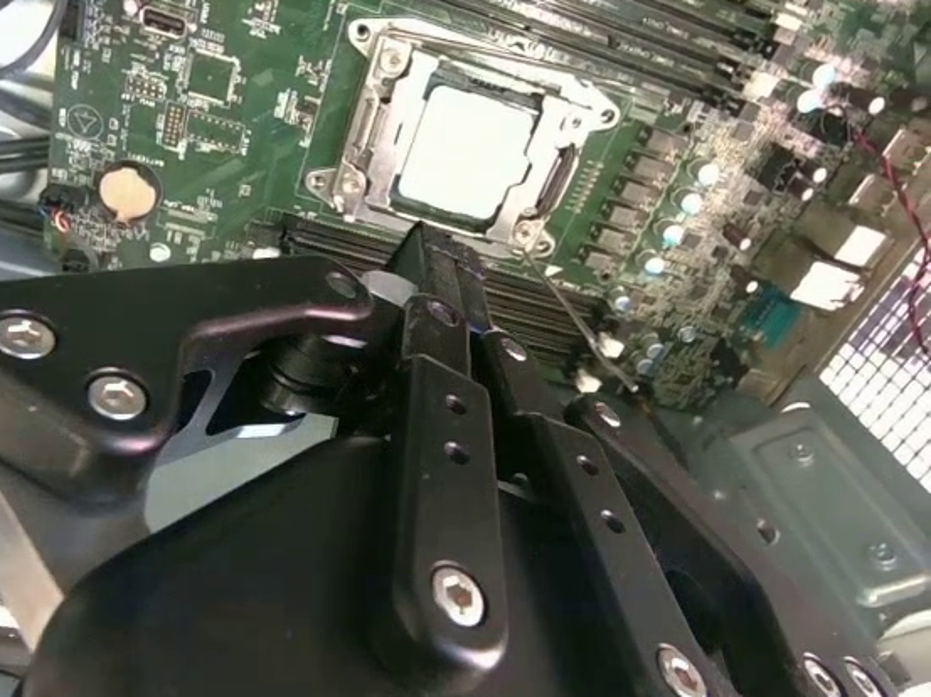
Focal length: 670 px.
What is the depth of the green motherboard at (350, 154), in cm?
25.4
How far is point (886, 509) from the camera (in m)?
0.222
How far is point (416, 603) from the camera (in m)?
0.061
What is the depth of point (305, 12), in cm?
22.3
